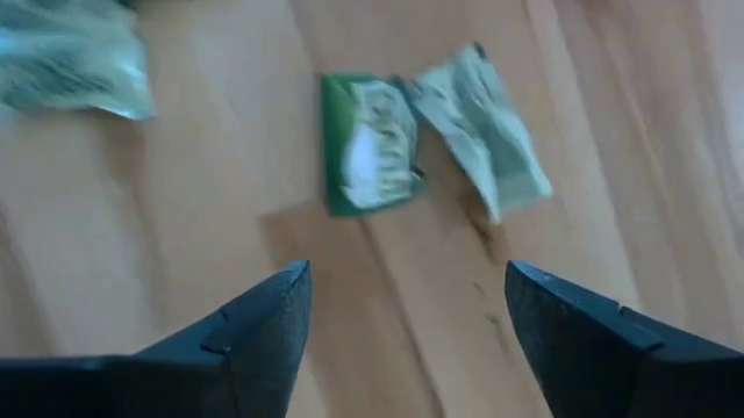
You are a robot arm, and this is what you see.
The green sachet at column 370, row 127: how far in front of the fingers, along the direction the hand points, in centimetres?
~4.2 cm
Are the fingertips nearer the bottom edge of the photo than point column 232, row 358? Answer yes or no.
no
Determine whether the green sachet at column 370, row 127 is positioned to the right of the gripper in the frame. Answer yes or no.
no
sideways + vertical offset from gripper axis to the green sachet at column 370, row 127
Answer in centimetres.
left 1.3 cm, then up 3.6 cm
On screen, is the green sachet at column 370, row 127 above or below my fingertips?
above
